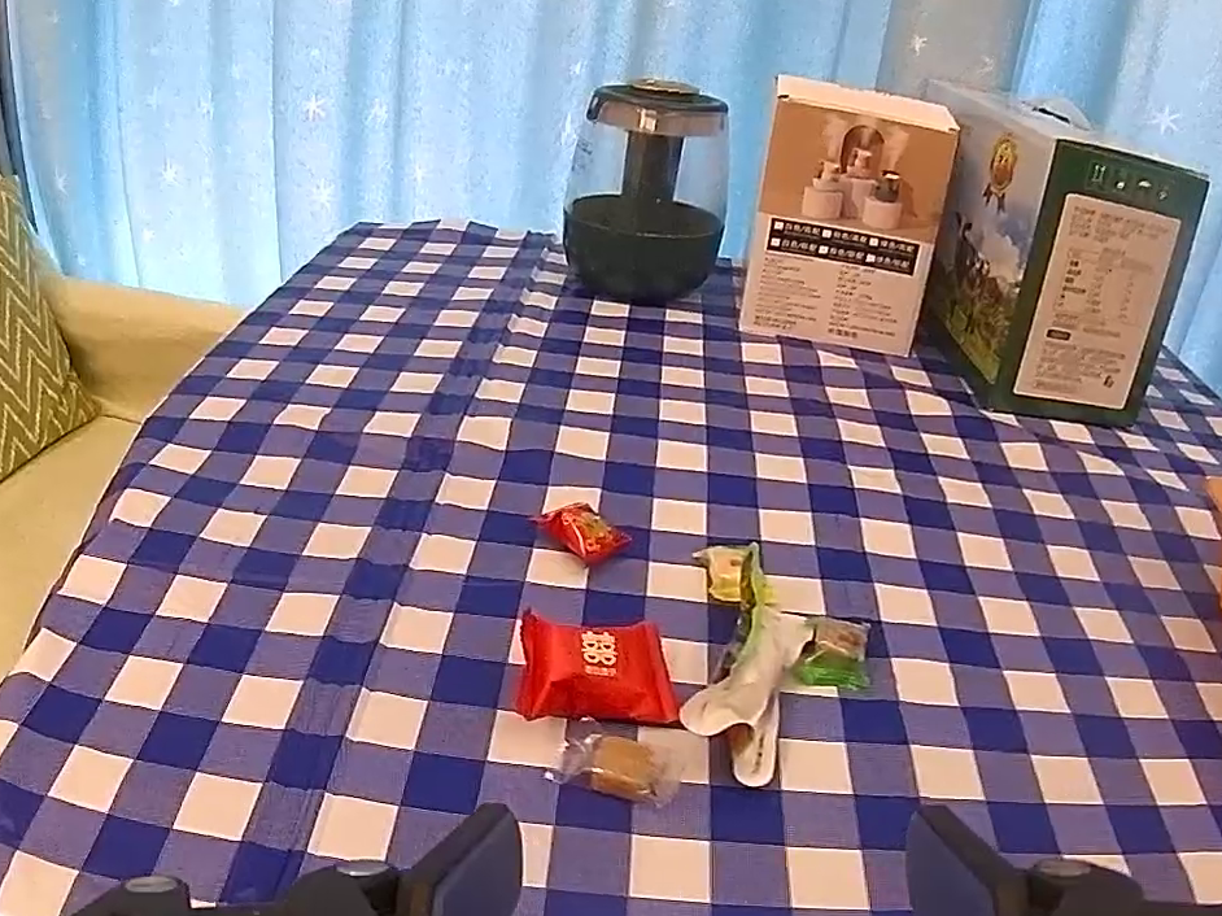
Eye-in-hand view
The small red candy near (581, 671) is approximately 4 centimetres in width.
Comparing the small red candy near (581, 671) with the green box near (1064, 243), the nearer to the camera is the small red candy.
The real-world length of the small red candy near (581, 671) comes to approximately 6 centimetres.
